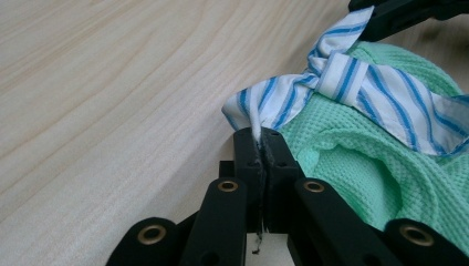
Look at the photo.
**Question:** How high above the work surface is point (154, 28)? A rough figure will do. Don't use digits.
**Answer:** zero centimetres

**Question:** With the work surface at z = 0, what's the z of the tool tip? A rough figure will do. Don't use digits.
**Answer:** two centimetres

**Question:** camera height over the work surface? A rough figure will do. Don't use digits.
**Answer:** twelve centimetres

